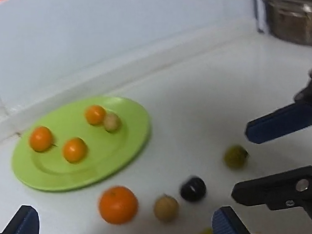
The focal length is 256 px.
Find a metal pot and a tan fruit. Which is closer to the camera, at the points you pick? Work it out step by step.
Metal pot: pixel (299, 20), depth ≈ 48.5 cm
Tan fruit: pixel (166, 208), depth ≈ 23.6 cm
Comparison: 23.6 < 48.5
Closer: tan fruit
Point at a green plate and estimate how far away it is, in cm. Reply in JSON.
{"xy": [125, 145], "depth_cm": 34.1}
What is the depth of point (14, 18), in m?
0.38
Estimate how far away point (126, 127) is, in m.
0.38
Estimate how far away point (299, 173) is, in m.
0.10
